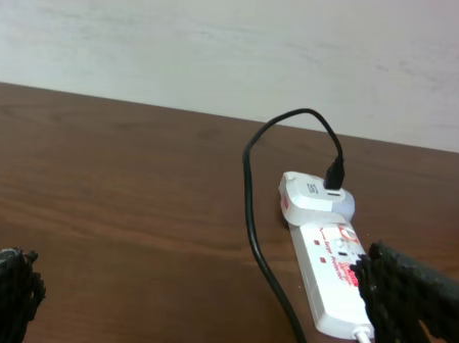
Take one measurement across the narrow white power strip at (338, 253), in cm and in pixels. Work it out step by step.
Real size ≈ 6.5 cm
Opposite edges: (298, 262), (363, 249)
Size in the image = √((363 − 298)² + (262 − 249)²) = 66 px
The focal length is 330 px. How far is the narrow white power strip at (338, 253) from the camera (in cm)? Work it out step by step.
Depth = focal length × real size / size in the image = 330 × 6.5 / 66 = 32.5 cm
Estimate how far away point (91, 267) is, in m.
0.30
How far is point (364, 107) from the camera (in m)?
0.61
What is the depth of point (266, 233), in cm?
36.5
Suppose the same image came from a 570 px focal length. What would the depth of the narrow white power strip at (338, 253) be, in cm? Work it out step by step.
Depth = focal length × real size / size in the image = 570 × 6.5 / 66 = 56.1 cm
